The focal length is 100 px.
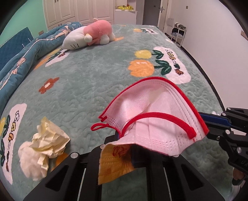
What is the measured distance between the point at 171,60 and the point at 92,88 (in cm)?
28.5

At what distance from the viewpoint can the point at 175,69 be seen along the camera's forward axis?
24.9 centimetres

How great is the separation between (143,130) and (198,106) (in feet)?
0.638

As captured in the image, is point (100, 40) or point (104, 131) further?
point (100, 40)

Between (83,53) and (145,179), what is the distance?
0.451 m

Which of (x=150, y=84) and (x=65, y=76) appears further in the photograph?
(x=65, y=76)

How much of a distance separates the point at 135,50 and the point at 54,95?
1.006 ft

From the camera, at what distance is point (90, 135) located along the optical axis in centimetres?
15.3

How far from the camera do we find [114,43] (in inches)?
14.25

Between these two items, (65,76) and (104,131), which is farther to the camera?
(65,76)

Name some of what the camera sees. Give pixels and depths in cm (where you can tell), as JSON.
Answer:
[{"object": "pink-and-white plush toy", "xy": [91, 36], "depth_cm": 32.4}, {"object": "face mask", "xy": [156, 122], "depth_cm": 7.2}, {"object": "bedspread", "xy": [87, 86], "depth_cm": 21.7}, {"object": "blue quilt", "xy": [23, 62]}, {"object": "crumpled yellowish paper wad", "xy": [49, 139], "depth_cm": 10.3}]

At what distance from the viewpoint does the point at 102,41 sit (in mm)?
355

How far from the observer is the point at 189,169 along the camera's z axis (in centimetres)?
4.4

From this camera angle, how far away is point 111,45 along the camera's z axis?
35.0 centimetres

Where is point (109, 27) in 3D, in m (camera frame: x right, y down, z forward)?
(-0.065, -0.366, 0.330)

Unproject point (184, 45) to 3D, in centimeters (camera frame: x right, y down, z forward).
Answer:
(142.6, -142.7, 153.0)

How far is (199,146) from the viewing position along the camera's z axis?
127 millimetres

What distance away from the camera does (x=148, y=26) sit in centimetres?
71.0
